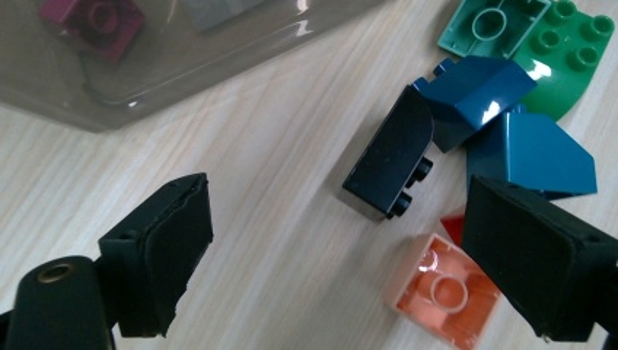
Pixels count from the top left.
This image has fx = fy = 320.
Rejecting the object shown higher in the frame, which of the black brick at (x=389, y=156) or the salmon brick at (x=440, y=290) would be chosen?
the salmon brick

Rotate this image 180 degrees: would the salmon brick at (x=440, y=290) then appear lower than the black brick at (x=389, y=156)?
no

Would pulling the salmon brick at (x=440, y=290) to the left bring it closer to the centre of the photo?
yes

